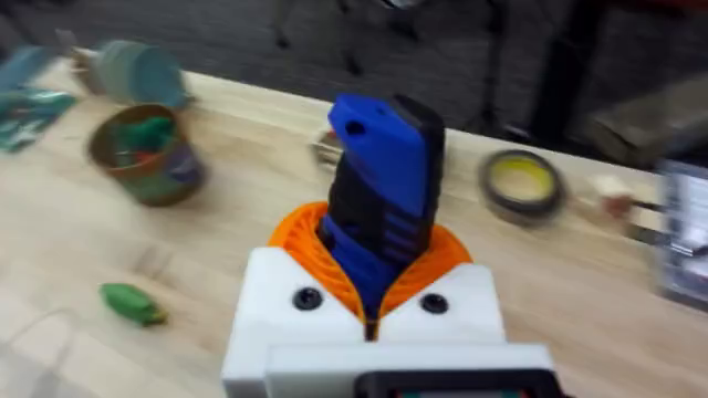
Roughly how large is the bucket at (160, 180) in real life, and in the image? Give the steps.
True span ≈ 16.1 cm
Edge pixels: (120, 111), (169, 204)
Span in the image = √((169 - 120)² + (204 - 111)²) = 105 px
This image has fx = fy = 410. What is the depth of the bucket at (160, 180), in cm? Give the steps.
Distance from the camera = focal length · true span / span in the image = 410 · 16.1 / 105 = 62.9 cm
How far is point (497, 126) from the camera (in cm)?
188.1
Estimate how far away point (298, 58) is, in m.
2.435
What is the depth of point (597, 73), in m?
2.046
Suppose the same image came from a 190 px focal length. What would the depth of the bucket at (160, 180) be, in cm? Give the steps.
Distance from the camera = focal length · true span / span in the image = 190 · 16.1 / 105 = 29.1 cm
